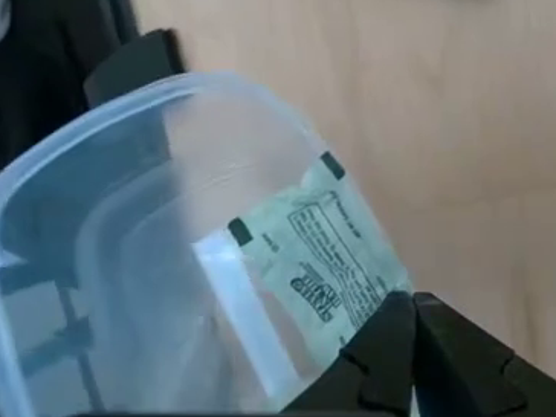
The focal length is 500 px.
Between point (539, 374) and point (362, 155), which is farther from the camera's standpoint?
point (362, 155)

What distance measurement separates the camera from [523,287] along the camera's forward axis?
128 mm

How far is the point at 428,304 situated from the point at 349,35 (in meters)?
0.09

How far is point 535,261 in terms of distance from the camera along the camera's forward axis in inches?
4.91

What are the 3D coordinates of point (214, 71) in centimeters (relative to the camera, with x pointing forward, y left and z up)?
(18.7, 2.2, 5.0)

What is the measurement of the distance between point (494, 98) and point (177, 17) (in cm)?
12.3

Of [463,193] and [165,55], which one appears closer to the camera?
[463,193]

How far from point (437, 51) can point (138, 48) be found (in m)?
0.12

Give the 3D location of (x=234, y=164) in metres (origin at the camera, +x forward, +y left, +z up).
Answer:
(0.188, 0.015, 0.016)

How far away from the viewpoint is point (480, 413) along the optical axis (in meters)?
0.06

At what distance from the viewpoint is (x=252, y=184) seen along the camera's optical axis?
0.18 metres

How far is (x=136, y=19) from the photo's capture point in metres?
0.21

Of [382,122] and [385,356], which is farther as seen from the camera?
[382,122]

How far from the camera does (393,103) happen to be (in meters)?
0.14

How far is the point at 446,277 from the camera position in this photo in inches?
5.58

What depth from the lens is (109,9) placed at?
219 mm

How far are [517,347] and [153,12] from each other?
177 mm
